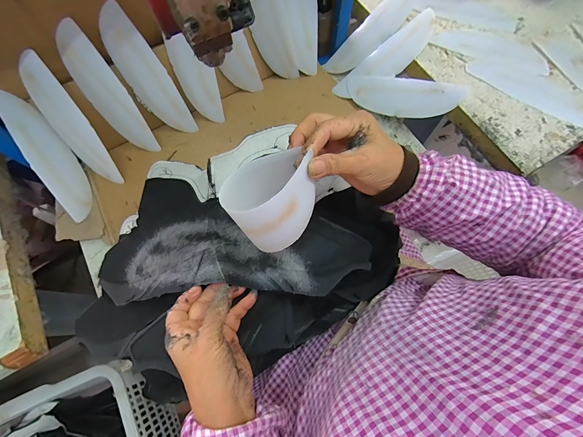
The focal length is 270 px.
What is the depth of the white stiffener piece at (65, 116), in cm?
46.8
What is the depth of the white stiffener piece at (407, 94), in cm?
53.3
